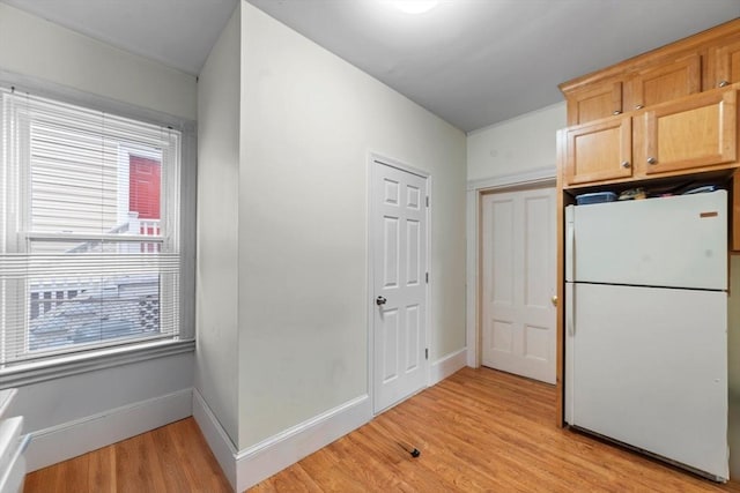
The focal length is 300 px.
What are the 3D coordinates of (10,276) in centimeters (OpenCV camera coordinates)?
(-211, 18, 178)

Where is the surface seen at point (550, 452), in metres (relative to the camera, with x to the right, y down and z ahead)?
(1.20, 1.36, 1.99)

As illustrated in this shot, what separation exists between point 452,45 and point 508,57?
44 centimetres

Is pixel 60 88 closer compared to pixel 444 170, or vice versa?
pixel 60 88

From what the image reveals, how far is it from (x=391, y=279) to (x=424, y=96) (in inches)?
66.5

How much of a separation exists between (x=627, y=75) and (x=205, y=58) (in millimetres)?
3039

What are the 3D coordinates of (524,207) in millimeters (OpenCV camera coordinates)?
(1638, -417, 3201)

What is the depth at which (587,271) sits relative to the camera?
2.15 m

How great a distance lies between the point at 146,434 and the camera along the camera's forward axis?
2162mm

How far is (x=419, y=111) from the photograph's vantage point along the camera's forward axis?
288 cm

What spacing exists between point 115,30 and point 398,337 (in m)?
2.96

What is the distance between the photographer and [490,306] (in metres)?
3.44

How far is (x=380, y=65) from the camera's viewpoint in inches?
89.5

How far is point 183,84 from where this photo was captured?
7.79 feet

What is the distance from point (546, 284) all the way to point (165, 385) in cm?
348

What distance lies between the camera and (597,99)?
227cm

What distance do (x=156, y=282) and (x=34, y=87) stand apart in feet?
4.56

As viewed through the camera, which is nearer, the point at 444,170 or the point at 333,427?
the point at 333,427

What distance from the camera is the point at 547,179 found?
2.93 m

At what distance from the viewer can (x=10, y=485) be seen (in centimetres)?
92

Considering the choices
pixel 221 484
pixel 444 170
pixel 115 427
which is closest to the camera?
pixel 221 484

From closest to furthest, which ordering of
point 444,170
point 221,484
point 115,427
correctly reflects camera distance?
point 221,484, point 115,427, point 444,170
